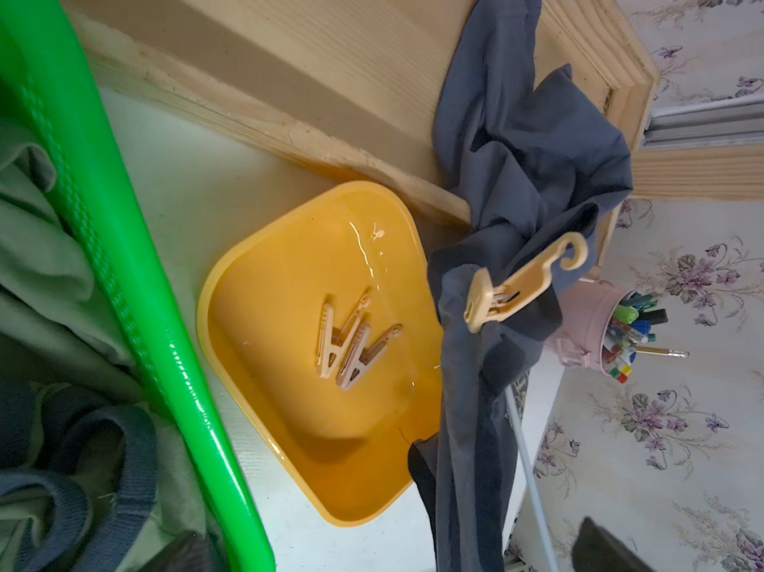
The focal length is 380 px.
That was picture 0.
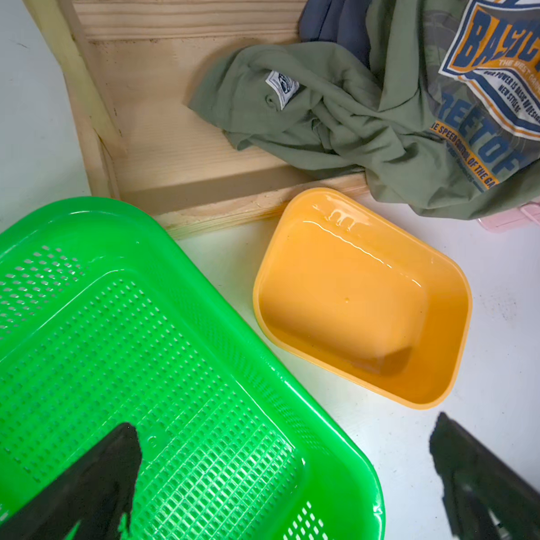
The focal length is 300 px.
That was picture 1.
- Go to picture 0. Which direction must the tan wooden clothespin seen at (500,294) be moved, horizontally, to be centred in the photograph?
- left
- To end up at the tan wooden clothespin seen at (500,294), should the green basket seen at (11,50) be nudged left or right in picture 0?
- right
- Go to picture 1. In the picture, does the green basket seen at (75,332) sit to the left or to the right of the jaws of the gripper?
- left
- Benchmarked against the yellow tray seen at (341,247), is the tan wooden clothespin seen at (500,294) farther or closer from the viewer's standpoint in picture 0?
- closer
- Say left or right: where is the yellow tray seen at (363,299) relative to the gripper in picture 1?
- right
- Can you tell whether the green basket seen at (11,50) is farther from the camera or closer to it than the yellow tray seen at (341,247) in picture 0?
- closer
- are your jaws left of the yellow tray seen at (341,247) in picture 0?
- nope
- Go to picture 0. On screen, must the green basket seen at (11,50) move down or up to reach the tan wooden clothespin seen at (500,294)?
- down
